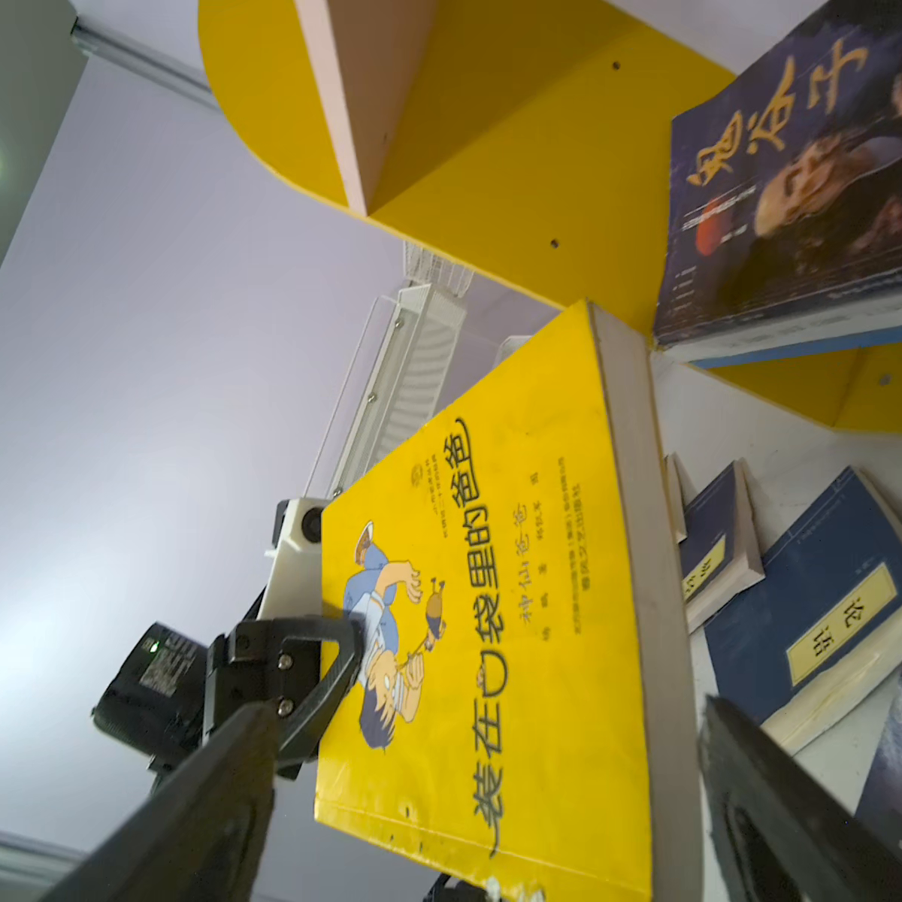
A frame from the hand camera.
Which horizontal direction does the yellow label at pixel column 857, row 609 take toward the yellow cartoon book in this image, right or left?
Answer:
Left
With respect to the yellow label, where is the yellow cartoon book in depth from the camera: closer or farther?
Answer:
Closer
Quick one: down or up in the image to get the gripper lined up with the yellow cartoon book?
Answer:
Down
